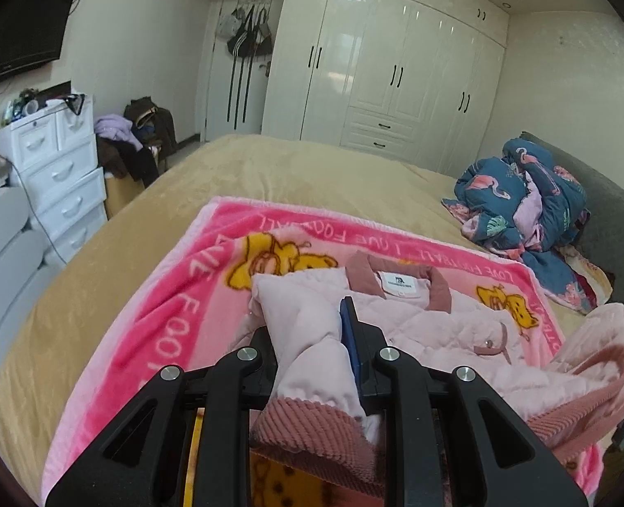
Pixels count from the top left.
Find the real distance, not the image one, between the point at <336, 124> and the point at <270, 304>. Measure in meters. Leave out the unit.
2.51
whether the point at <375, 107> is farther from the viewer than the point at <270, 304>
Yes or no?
Yes
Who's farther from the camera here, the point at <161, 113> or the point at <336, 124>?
point at <336, 124>
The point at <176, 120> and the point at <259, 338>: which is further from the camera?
point at <176, 120>
